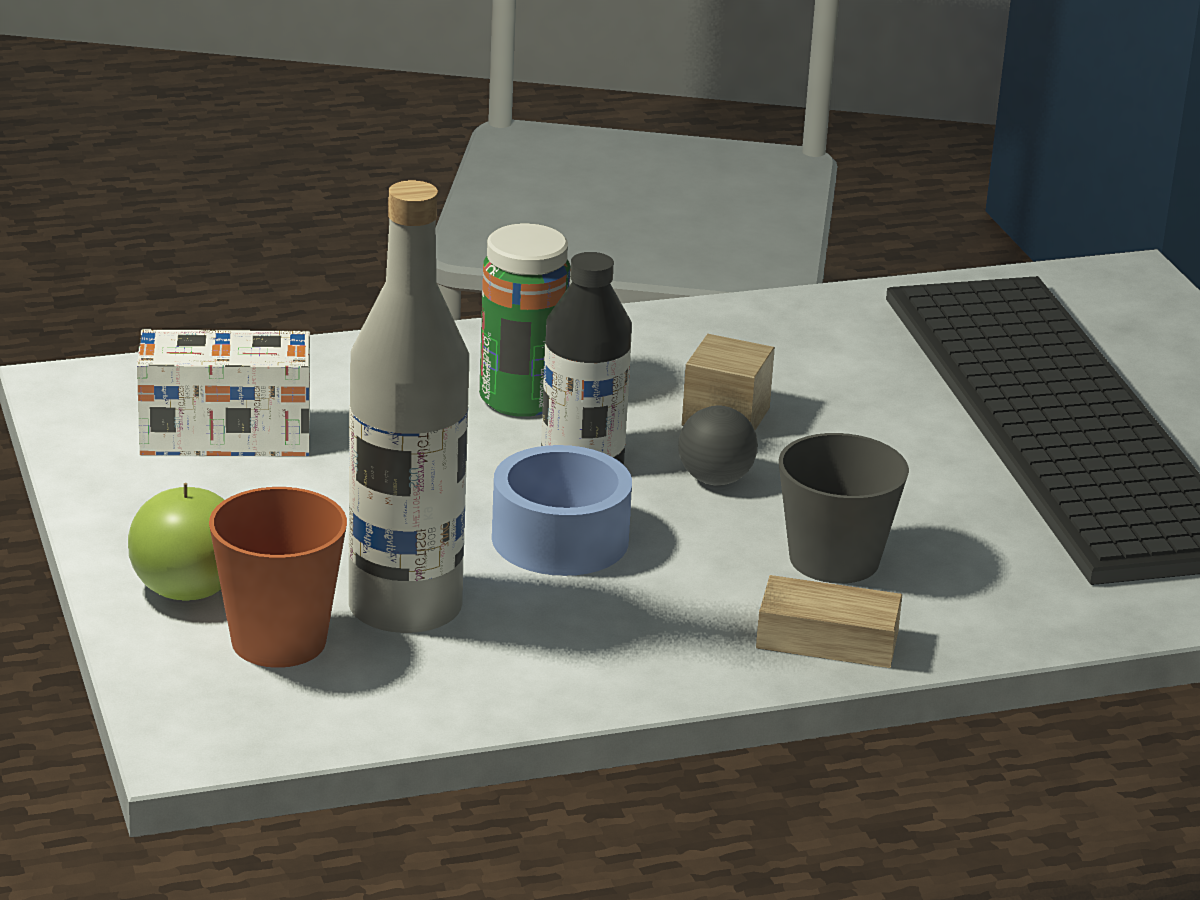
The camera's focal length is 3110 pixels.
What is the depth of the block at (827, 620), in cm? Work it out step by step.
Physical size ≈ 9.1 cm
Edges: (759, 611), (897, 631)
Size in the image = √((897 - 759)² + (631 - 611)²) = 139 px
Distance = focal length × physical size / size in the image = 3110 × 9.1 / 139 = 203.6 cm
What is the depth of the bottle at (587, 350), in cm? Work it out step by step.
Physical size ≈ 14.0 cm
Edges: (582, 446), (593, 252)
Size in the image = √((593 - 582)² + (446 - 252)²) = 194 px
Distance = focal length × physical size / size in the image = 3110 × 14.0 / 194 = 224.4 cm
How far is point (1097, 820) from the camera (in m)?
3.353
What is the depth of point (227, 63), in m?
5.049
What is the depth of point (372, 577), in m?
2.023
